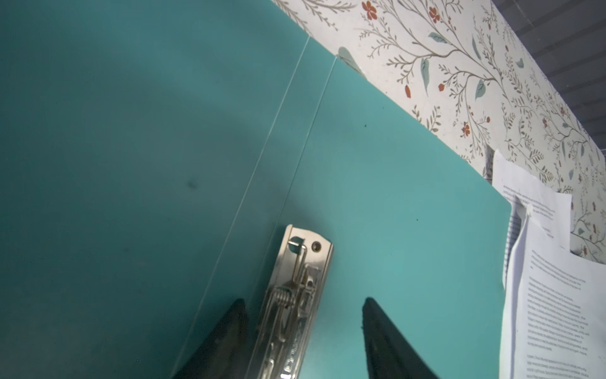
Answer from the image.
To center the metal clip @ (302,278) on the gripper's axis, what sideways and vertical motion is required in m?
right: 0.000 m / up: 0.007 m
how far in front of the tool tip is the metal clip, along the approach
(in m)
0.012 m
